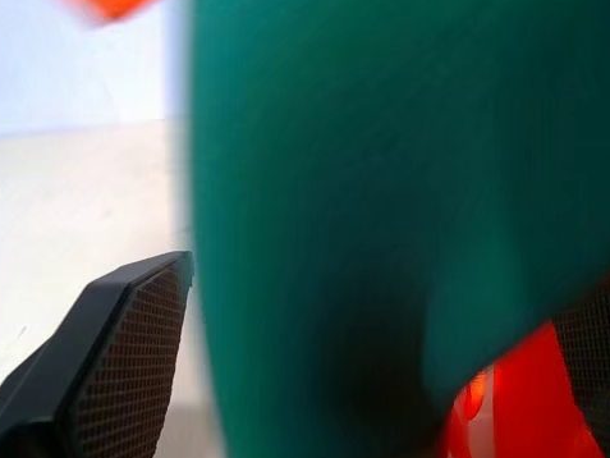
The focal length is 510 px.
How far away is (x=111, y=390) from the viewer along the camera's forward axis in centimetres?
6.7

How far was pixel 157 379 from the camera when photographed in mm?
82

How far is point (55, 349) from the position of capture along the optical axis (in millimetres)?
66

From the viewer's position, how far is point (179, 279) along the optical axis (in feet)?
0.28

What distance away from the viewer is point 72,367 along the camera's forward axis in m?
0.06

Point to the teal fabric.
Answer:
[406,165]
